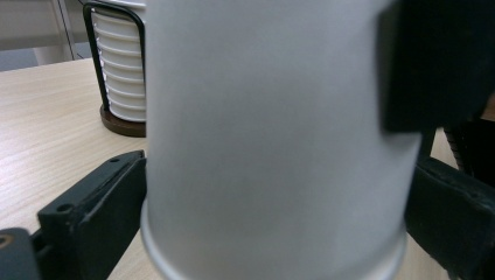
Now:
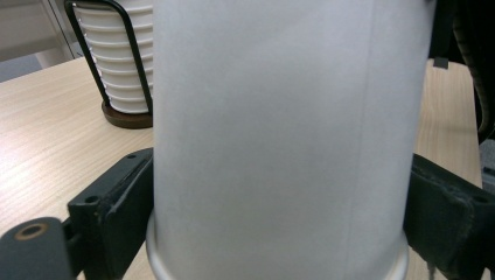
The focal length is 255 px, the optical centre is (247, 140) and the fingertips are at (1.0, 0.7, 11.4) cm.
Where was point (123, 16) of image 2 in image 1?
[139, 27]
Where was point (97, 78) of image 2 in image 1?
[101, 82]
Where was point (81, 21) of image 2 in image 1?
[96, 26]
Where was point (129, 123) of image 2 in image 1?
[126, 129]
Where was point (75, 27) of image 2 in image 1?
[89, 30]
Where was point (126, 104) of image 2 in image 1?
[126, 111]
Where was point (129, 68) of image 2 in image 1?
[136, 76]
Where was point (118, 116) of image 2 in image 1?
[116, 121]
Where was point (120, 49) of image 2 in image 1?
[131, 58]
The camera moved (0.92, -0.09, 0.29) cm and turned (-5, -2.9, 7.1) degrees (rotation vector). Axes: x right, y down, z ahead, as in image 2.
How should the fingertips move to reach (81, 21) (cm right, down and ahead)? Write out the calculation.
In image 1: (96, 26)
Lens distortion: small
With the camera's turn undone = (96, 26) rotated by (5, 2.9, -7.1) degrees = (93, 22)
Disparity in x = 93 - 81 = 12 px
Pixels from centre = 93 - 247 = -154 px
Depth = (focal length * move right - pixels from centre * move ahead) / disparity = (255 * 0.92 - (-154) * 0.29) / 12 = (234.6 - (-44.66)) / 12 = 279.26 / 12 = 23.3 cm
Right of the camera: about -15.4 cm
Down from the camera: about -11.0 cm
From the fingertips = (right, down, depth) - fingertips = (-15.4, -11.0, 23.3) - (1.0, 0.7, 11.4) = (-16.4, -11.7, 11.9) cm
Between the fingers? no
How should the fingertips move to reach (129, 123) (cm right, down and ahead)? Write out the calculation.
In image 1: (126, 129)
Lens distortion: small
With the camera's turn undone = (126, 129) rotated by (5, 2.9, -7.1) degrees = (139, 121)
Disparity in x = 139 - 129 = 10 px
Pixels from centre = 139 - 247 = -108 px
Depth = (focal length * move right - pixels from centre * move ahead) / disparity = (255 * 0.92 - (-108) * 0.29) / 10 = (234.6 - (-31.32)) / 10 = 265.92 / 10 = 26.6 cm
Right of the camera: about -12.5 cm
Down from the camera: about -1.8 cm
From the fingertips = (right, down, depth) - fingertips = (-12.5, -1.8, 26.6) - (1.0, 0.7, 11.4) = (-13.5, -2.5, 15.2) cm
Between the fingers? no
